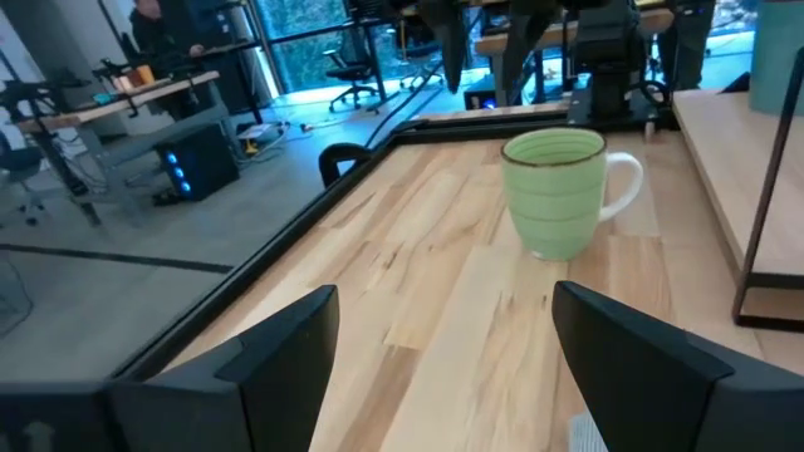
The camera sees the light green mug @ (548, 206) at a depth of 34cm.
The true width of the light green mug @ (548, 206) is 10cm.
